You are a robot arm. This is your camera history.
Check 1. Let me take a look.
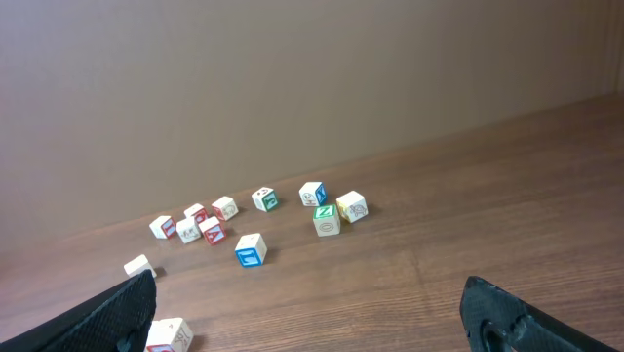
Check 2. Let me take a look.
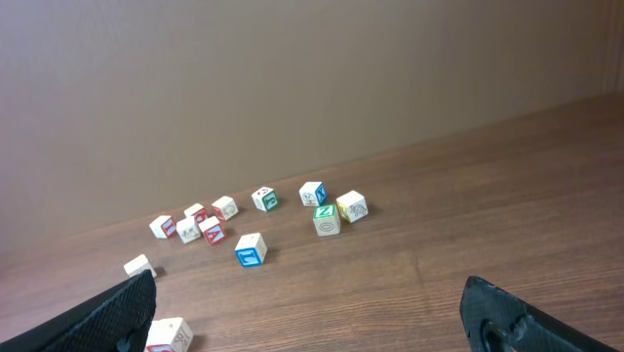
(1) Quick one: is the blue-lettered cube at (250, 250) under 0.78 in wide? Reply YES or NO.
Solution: NO
